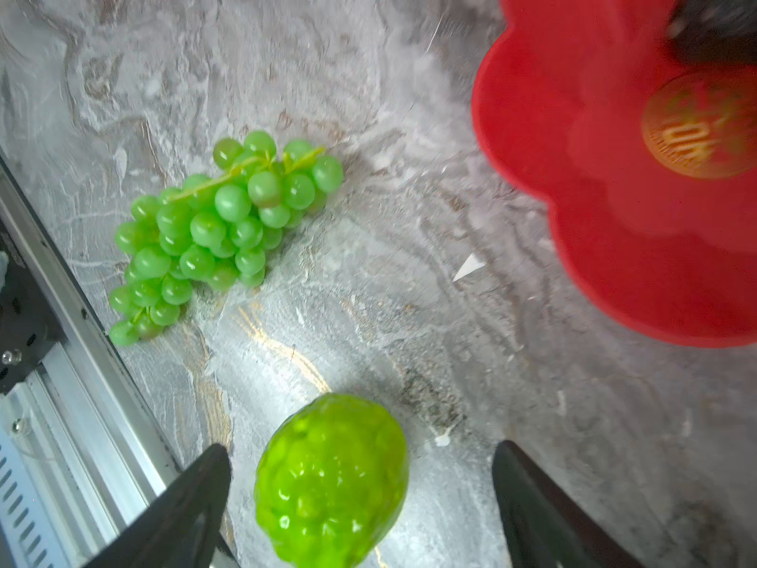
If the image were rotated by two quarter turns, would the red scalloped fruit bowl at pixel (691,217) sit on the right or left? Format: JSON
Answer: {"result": "left"}
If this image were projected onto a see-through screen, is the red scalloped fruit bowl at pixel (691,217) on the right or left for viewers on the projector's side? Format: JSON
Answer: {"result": "right"}
